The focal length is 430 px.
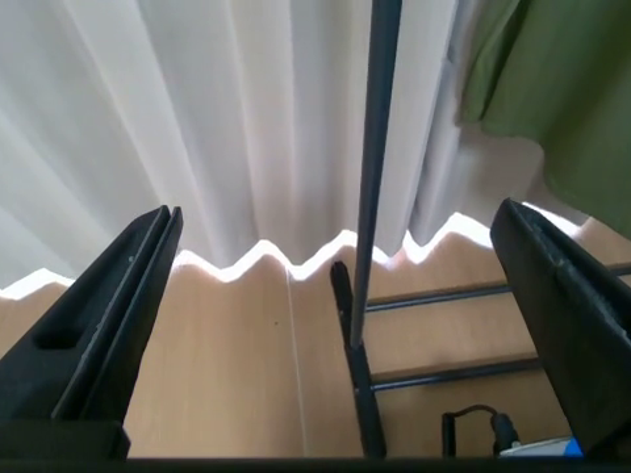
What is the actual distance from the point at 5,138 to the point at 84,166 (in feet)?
0.36

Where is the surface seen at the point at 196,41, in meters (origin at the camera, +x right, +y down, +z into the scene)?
(-0.151, -0.247, 0.537)

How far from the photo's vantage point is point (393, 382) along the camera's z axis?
2.649 feet

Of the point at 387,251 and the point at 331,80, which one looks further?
the point at 387,251

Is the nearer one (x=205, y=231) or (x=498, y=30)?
(x=498, y=30)

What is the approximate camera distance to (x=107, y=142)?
26.05 inches

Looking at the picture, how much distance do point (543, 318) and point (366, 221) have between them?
0.38 metres

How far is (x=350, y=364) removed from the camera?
823mm

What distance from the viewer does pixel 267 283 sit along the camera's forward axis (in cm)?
95.2

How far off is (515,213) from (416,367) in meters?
0.73

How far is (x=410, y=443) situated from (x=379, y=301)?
27.3 cm

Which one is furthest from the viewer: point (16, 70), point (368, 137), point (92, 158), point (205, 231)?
point (205, 231)

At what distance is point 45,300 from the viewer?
3.112 feet

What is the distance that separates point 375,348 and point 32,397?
801 millimetres

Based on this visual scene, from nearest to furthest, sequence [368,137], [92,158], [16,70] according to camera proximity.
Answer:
[368,137], [16,70], [92,158]

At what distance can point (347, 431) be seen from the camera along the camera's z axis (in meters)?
0.78

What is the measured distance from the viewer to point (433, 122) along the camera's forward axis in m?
0.66

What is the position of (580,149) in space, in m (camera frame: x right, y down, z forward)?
(0.310, -0.103, 0.511)

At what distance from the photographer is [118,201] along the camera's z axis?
76.3 centimetres

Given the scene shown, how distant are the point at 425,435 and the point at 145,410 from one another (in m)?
0.52

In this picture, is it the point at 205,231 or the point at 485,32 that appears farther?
the point at 205,231

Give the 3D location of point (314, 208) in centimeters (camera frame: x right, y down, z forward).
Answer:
(-0.3, -5.6, 83.4)

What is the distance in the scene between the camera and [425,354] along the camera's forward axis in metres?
0.84
